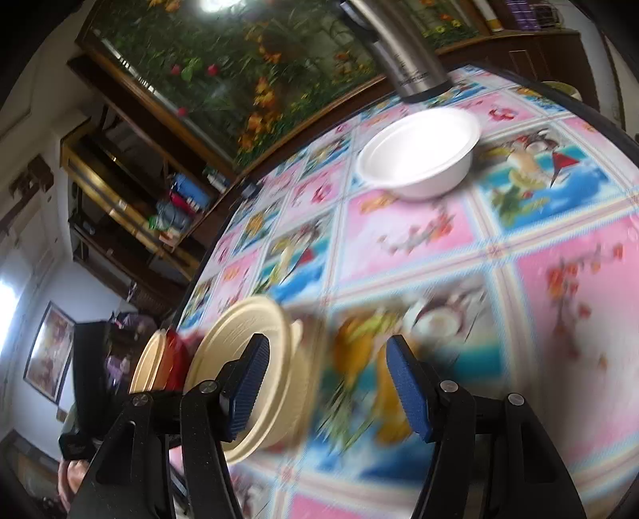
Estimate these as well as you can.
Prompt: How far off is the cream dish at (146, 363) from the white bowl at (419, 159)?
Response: 50.3 cm.

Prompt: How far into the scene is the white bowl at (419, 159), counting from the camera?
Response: 23.1 cm.

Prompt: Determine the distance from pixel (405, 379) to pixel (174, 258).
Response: 259.5 cm.

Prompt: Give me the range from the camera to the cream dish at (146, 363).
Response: 31.9 cm.

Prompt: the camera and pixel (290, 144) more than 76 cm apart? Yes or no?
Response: Yes.

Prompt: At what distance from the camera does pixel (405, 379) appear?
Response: 8.8 cm.

